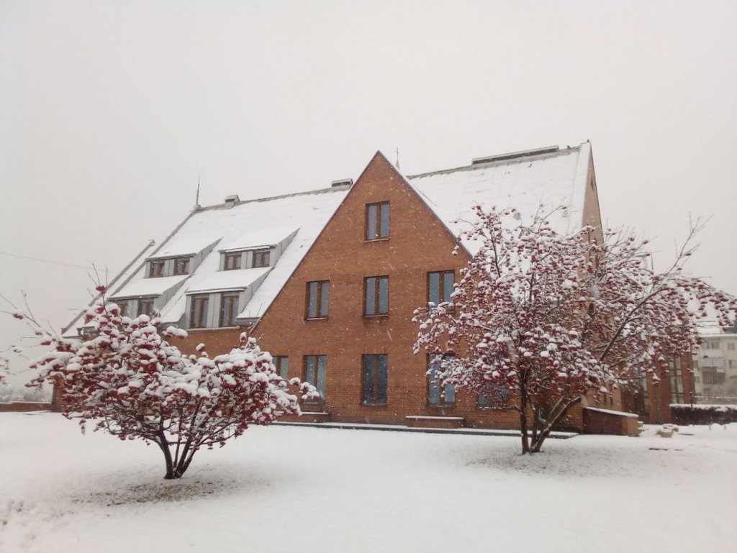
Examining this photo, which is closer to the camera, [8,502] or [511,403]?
[8,502]

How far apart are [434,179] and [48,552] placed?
24.1 m

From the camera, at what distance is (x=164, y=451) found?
10359 mm

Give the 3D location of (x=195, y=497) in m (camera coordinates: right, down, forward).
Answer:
(-3.03, 3.87, 9.38)

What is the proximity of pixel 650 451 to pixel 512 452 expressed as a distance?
143 inches

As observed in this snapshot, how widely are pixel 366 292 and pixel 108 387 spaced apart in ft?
48.3

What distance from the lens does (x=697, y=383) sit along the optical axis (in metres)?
72.5

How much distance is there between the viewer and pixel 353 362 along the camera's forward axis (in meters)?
22.6

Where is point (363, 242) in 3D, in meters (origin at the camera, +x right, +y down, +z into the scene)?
(-0.24, -1.50, 23.72)

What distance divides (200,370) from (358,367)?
13.0m

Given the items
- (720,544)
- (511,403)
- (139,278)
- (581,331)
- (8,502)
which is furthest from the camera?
(139,278)

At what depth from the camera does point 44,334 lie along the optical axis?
29.7 ft

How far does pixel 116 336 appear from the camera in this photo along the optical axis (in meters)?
9.24

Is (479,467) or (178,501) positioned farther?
(479,467)

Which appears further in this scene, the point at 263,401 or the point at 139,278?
the point at 139,278

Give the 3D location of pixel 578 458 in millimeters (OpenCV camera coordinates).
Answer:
(5158, 4477, 13164)

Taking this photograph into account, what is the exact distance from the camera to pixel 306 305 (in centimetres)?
2436

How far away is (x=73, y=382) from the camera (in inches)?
357

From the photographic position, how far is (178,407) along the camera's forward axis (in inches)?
384

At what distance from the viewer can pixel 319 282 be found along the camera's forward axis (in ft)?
80.0

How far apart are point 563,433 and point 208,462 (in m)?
12.0

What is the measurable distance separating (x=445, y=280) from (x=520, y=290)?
827cm

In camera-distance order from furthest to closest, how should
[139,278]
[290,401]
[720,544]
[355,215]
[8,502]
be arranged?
[139,278] > [355,215] > [290,401] > [8,502] > [720,544]
